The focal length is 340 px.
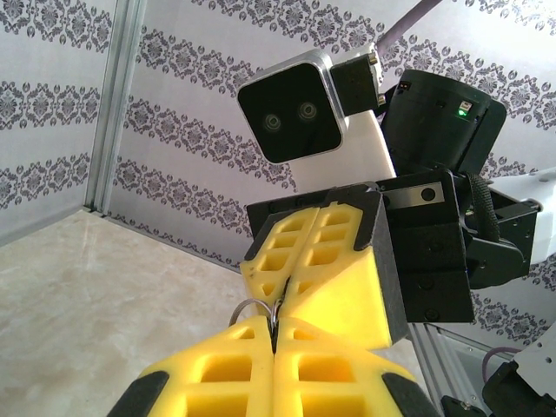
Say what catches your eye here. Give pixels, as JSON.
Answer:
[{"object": "keyring", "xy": [248, 302]}]

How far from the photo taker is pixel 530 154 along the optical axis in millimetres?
606

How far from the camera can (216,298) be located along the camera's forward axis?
57.7cm

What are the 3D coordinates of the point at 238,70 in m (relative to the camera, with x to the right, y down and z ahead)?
(-0.064, -0.267, 0.647)

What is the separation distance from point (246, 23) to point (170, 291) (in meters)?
0.492

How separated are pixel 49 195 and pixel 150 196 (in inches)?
7.53

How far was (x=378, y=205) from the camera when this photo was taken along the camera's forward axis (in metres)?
0.129

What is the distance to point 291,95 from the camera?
15.1cm

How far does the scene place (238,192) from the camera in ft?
2.362

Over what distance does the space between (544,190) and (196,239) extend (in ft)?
2.101

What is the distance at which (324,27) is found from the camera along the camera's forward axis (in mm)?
600

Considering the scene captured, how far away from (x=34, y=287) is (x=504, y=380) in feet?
2.041

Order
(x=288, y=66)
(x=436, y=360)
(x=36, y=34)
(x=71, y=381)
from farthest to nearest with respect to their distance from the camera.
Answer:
(x=436, y=360) → (x=36, y=34) → (x=71, y=381) → (x=288, y=66)

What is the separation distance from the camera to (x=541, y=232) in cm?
24.4

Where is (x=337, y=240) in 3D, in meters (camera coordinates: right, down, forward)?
(0.023, 0.010, 0.120)

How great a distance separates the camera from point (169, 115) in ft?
2.282

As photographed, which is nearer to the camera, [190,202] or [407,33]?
[407,33]

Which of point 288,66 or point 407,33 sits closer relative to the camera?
point 288,66
